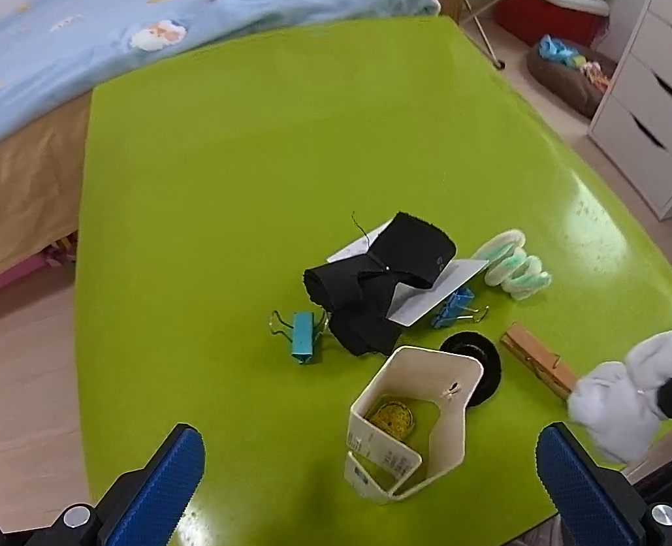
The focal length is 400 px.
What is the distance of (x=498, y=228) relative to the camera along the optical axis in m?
0.27

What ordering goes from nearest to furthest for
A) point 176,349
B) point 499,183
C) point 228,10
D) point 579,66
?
point 176,349, point 499,183, point 228,10, point 579,66

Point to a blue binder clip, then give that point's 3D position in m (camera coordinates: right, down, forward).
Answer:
(454, 307), at (0.064, 0.018, 0.211)

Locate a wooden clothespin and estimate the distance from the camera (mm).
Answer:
[539, 359], 199 mm

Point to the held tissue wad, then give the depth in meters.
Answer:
[629,393], 0.127 meters

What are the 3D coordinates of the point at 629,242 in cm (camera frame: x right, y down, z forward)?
(24.1, -3.3, 26.9)

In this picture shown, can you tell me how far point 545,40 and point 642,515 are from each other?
59.83 inches

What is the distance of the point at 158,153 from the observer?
0.33m

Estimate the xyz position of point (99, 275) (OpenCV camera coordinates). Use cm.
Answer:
(-17.3, -0.2, 25.8)

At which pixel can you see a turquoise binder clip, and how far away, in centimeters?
(302, 334), 20.9 centimeters

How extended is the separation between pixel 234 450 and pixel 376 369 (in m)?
0.09

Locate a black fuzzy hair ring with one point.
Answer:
[486,356]

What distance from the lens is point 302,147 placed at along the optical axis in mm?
320

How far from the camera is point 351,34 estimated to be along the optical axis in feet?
1.48

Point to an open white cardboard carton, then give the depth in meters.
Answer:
(408, 419), 0.186 meters

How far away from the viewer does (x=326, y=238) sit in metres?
0.27

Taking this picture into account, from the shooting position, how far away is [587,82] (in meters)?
1.01

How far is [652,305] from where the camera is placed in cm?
23.4

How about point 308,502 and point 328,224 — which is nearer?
point 308,502

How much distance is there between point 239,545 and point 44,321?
30.34 inches

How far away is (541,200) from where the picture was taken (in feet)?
0.95

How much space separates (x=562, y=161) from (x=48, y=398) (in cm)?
86.7

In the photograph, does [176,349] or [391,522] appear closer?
[391,522]
